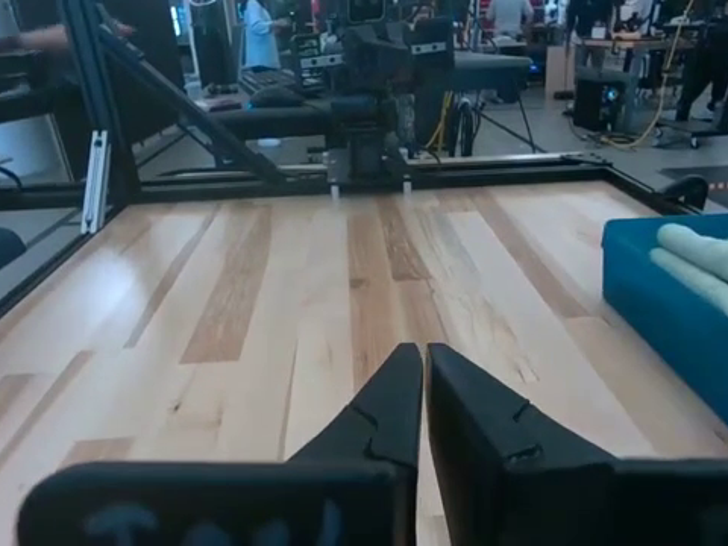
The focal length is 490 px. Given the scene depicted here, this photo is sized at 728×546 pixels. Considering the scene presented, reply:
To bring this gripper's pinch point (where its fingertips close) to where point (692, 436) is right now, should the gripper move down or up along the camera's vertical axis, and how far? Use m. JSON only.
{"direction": "down", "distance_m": 0.079}

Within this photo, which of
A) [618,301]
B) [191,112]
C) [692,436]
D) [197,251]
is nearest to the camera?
[692,436]

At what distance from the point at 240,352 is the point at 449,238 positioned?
29.5 centimetres

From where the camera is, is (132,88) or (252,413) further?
(132,88)

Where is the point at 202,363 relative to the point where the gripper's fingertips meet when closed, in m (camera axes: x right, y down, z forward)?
(-0.137, 0.050, 0.267)

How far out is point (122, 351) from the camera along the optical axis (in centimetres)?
39.5

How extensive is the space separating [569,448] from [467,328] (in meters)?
0.35

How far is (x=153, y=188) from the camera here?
755 millimetres

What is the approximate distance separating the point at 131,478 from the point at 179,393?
13.23 inches

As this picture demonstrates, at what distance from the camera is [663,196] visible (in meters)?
0.63

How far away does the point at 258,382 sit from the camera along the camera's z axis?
0.35m

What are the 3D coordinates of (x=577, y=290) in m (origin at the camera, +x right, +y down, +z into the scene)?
(0.200, 0.017, 0.452)

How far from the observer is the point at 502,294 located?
0.45 m

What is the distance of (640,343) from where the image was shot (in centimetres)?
37.1

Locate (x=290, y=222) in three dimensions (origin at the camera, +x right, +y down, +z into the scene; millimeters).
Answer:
(-96, -66, 647)

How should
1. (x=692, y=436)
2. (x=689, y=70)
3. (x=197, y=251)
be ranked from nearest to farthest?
(x=692, y=436)
(x=197, y=251)
(x=689, y=70)

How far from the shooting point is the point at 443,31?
573 mm

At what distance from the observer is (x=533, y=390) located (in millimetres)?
330

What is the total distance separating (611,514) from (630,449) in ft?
0.96

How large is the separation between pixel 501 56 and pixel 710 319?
41.89 inches

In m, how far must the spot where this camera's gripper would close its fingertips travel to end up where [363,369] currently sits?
0.26

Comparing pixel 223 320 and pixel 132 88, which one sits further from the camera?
pixel 132 88

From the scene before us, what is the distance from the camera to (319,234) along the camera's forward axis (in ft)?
1.98

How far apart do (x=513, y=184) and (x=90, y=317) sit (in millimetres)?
602

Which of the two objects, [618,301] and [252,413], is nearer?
[252,413]

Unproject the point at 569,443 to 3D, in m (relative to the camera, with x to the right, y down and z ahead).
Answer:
(0.026, 0.022, 0.061)

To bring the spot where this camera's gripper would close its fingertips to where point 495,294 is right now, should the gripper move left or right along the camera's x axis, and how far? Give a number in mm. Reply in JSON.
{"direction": "right", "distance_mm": 108}
